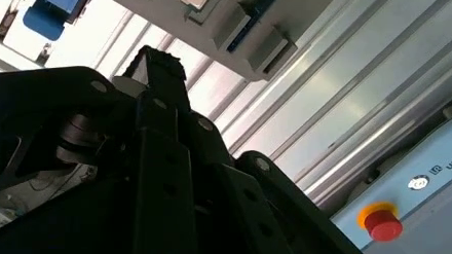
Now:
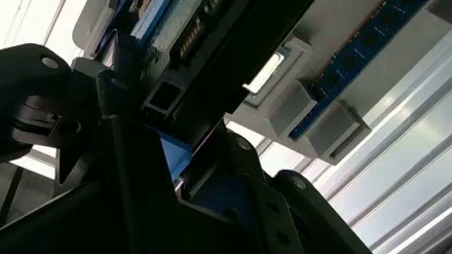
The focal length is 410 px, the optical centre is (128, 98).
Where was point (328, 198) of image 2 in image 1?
[264, 126]
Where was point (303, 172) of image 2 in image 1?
[242, 97]
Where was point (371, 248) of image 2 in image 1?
[302, 179]
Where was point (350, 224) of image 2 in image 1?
[284, 153]
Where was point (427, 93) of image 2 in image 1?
[348, 25]
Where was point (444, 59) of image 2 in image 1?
out of view
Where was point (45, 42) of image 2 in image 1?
out of view
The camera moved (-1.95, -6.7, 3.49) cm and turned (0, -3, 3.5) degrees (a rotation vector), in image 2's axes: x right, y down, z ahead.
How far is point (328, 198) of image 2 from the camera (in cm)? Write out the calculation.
Match in image 1: (264, 126)
Lens distortion: small
Corrected for the turn = (264, 126) rotated by (0, 3, -3.5) degrees = (290, 117)
Shift in y = 117 - 198 = -81 px
Pixels from centre = 117 - 98 = 19 px
Depth = (focal length * move down - pixels from centre * move ahead) / shift = (410 * (-6.7) - 19 * 3.49) / (-81) = (-2747 - 66.31) / (-81) = -2813.31 / (-81) = 34.7 cm
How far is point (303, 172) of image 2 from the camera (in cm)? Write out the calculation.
Match in image 1: (242, 97)
Lens distortion: small
Corrected for the turn = (242, 97) rotated by (0, 3, -3.5) degrees = (265, 89)
Shift in y = 89 - 172 = -83 px
Pixels from centre = 89 - 98 = -9 px
Depth = (focal length * move down - pixels from centre * move ahead) / shift = (410 * (-6.7) - (-9) * 3.49) / (-83) = (-2747 - (-31.41)) / (-83) = -2715.59 / (-83) = 32.7 cm
